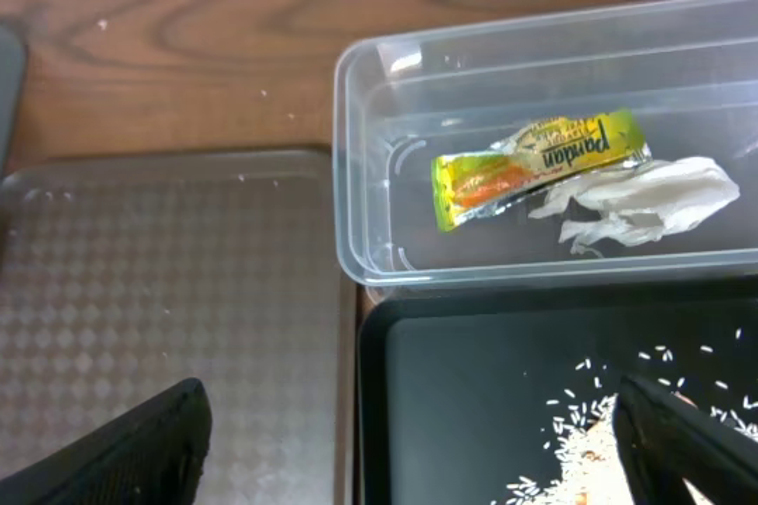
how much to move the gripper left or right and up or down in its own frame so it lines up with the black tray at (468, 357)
4.1cm to the right and 11.4cm down

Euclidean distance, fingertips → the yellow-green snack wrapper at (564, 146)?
24.0cm

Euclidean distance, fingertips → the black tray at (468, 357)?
20.7cm

